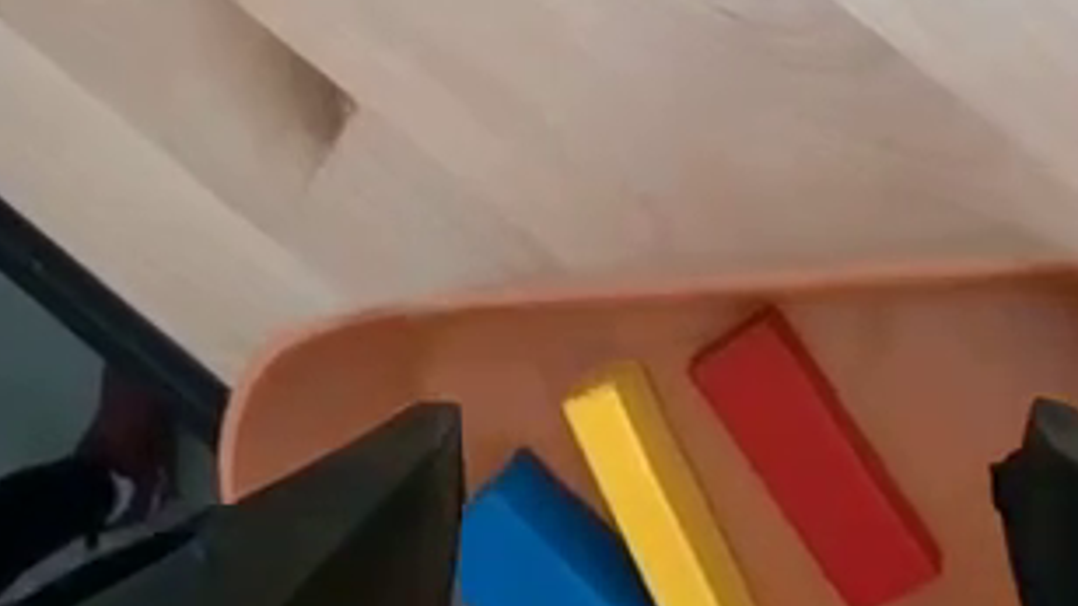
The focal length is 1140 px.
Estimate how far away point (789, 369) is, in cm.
27.2
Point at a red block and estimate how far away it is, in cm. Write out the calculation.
Position in the image: (810, 460)
Opposite edges: (729, 334), (906, 595)
Span in pixels = sqrt((906 - 729)**2 + (595 - 334)**2) = 315 px
Actual span ~ 7.9 cm
Depth = focal length * actual span / span in pixels = 1140 * 7.9 / 315 = 28.6 cm
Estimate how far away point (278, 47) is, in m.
0.30
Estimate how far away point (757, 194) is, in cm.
28.1
